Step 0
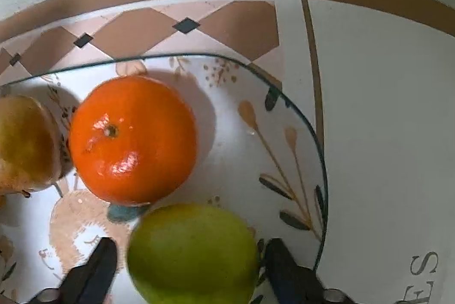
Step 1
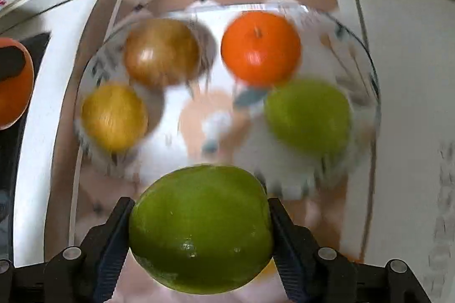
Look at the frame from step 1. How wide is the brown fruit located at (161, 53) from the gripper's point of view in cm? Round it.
For the brown fruit located at (161, 53), the width is 6 centimeters.

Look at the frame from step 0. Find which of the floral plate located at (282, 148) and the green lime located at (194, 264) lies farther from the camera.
Between the floral plate located at (282, 148) and the green lime located at (194, 264), the more distant from the lens is the floral plate.

